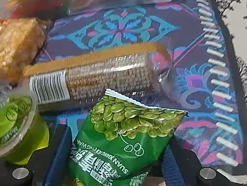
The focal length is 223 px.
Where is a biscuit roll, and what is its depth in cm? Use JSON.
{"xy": [96, 77], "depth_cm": 15.4}
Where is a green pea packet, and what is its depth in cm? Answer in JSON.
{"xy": [118, 156], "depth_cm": 9.6}
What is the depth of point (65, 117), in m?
0.168
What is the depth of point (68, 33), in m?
0.249
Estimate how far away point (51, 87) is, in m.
0.159
